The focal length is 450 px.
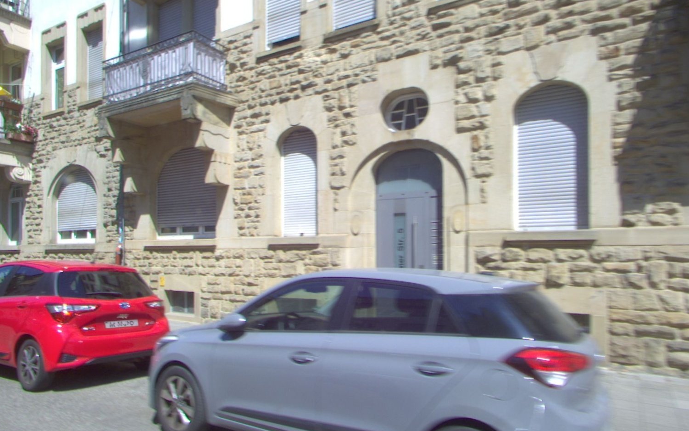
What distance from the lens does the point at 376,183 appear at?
8.02 meters

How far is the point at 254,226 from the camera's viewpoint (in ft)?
29.7

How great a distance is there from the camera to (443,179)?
7444mm

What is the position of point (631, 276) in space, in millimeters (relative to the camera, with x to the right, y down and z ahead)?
(3663, 748, 5701)

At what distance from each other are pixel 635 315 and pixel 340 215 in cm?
463

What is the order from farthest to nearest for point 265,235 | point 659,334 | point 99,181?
point 99,181 > point 265,235 > point 659,334

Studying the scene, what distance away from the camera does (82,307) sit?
5.32 meters

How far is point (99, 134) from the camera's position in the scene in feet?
39.1

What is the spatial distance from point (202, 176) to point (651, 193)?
8.39 meters

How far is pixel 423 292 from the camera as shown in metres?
2.82

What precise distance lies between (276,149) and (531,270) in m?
5.15

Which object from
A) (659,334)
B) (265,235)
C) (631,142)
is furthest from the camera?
(265,235)

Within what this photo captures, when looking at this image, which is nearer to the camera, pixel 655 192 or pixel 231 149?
pixel 655 192

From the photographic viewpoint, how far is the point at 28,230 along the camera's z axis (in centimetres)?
1361

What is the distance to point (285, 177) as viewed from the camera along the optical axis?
29.5 ft

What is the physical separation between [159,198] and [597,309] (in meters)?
9.44

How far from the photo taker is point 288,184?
895 cm

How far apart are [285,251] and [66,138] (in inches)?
327

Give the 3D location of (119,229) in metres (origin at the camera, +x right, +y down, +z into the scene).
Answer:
(-5.64, 0.34, 11.33)

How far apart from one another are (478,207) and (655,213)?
222 centimetres

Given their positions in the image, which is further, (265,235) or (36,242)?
(36,242)

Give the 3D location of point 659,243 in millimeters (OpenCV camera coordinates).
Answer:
(3935, 339, 5605)

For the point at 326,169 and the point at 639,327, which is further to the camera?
the point at 326,169
